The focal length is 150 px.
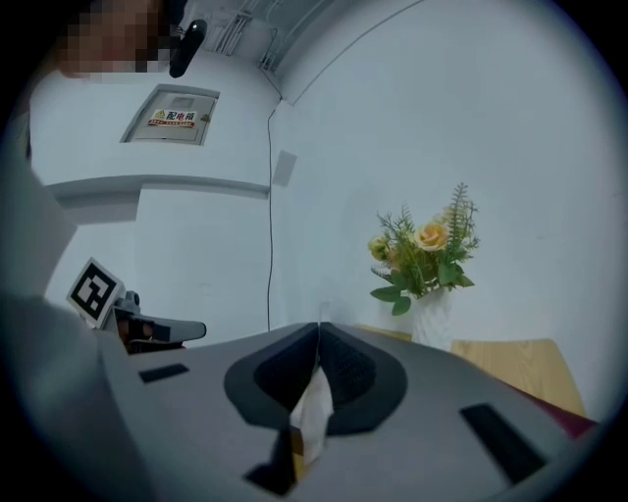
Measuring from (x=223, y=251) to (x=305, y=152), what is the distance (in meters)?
0.644

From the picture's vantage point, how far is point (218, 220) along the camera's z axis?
62.6 cm

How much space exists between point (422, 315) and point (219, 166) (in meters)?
0.933

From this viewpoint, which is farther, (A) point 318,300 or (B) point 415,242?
(A) point 318,300

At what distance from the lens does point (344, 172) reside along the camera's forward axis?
517 mm

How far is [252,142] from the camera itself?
2.410ft

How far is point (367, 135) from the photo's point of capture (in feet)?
1.398

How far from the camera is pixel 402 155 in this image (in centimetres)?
35.1

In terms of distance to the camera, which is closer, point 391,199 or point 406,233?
point 406,233

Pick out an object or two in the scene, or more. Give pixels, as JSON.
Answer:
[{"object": "packet", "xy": [312, 412]}]

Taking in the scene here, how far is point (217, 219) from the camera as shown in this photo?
62.2cm

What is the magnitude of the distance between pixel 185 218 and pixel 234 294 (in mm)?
416

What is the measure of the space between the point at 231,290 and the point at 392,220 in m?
0.715

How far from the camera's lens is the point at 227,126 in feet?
2.093

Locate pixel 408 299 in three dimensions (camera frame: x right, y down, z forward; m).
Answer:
(0.135, 0.075, 0.194)

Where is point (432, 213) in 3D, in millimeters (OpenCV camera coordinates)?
(288, -91, 314)

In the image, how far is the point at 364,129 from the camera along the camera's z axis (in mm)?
430
